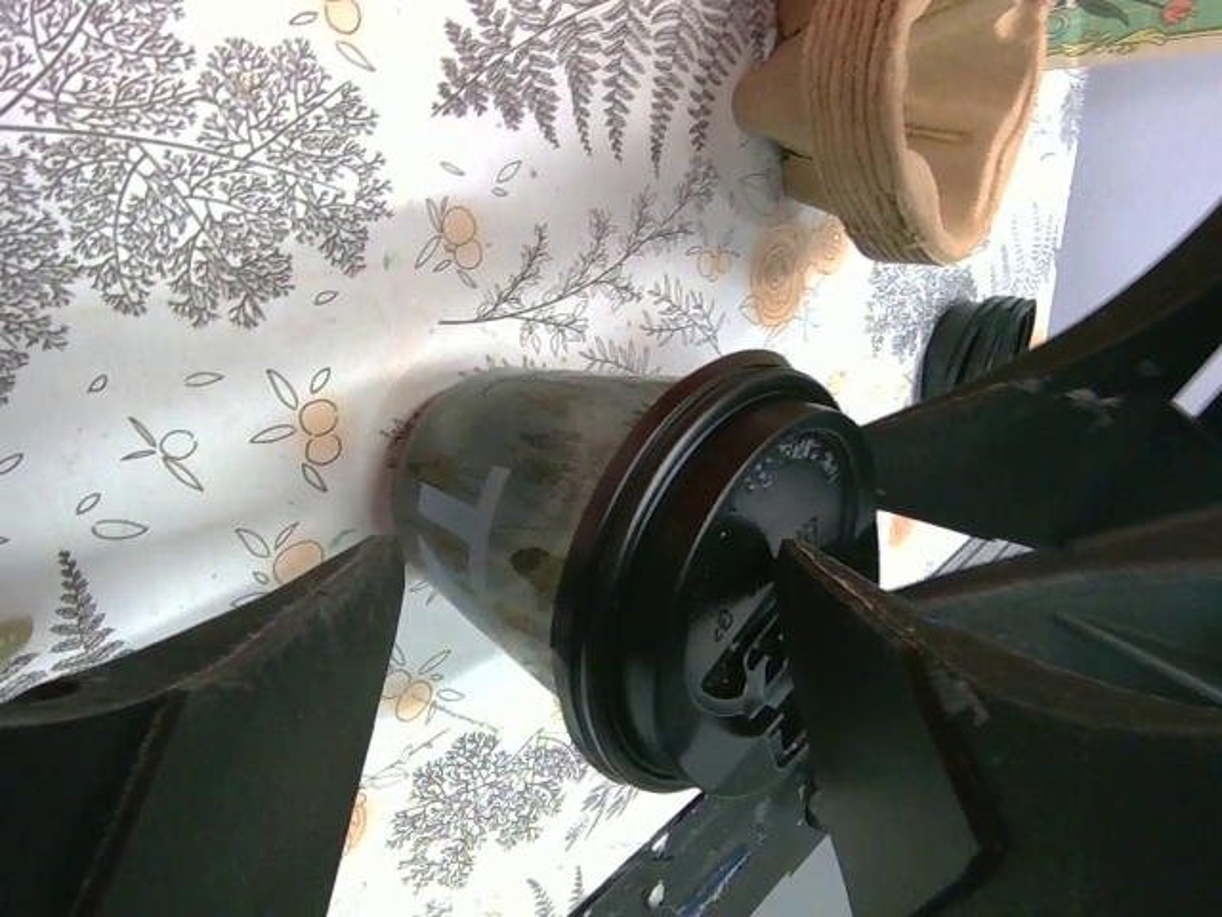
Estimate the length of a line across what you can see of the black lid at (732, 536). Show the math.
Actual span ≈ 8.4 cm
Edges: (627, 782), (802, 375)
Span in pixels = √((802 - 627)² + (782 - 375)²) = 443 px
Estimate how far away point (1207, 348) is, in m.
0.170
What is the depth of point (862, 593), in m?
0.110
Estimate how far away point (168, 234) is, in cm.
14.9
